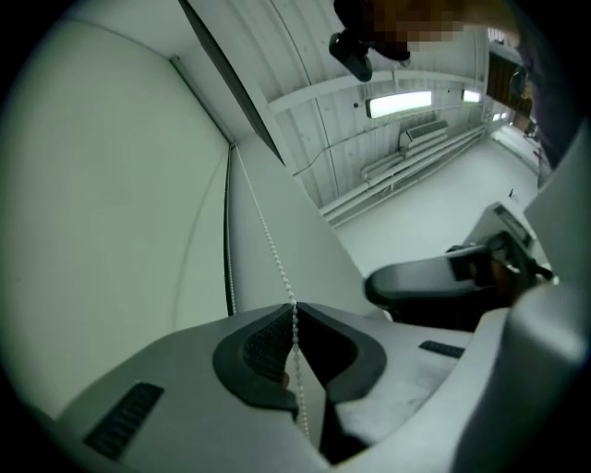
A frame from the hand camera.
Need depth of pixel 280,193 from the camera.
[A] 22.8cm
[B] 39.0cm
[B] 39.0cm
How much distance separates the camera from pixel 423,255?
[A] 303.8cm
[B] 156.6cm
[C] 589.2cm
[D] 80.7cm
[B] 156.6cm
what is distance of pixel 234,215 to the camera
[A] 70.4cm
[B] 41.0cm
[B] 41.0cm
